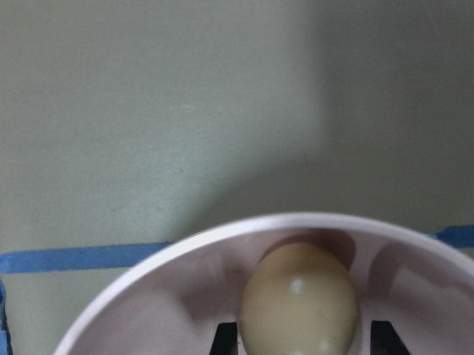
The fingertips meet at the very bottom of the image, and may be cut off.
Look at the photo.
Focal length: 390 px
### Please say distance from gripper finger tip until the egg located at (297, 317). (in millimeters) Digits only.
29

